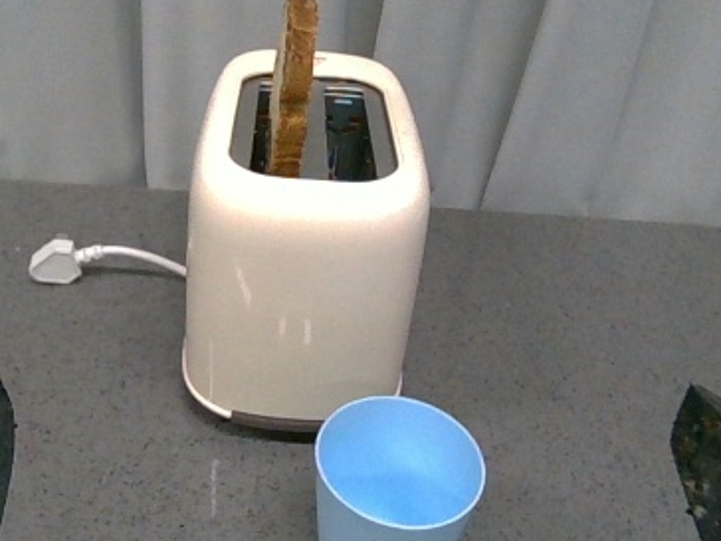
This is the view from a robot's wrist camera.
Query: Give me the depth of the cream toaster at (306, 256). (in m)
Result: About 0.402 m.
Query: What's the difference between how far pixel (676, 76) is and how far the bread slice at (296, 84) is from the camera? (in m)
Result: About 0.295 m.
Query: What is the depth value of pixel (716, 278)? (in m)
Result: About 0.693 m.
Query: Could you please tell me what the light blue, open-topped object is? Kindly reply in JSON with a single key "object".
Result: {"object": "cup"}
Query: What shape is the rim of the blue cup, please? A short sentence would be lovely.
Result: The rim of the blue cup is round.
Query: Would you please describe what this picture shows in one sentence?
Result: A cream toaster with a slice of bread sticking out of it stands on a speckled grey surface in front of a pale curtain, with a light blue cup nearby and an unplugged white power cord to the left.
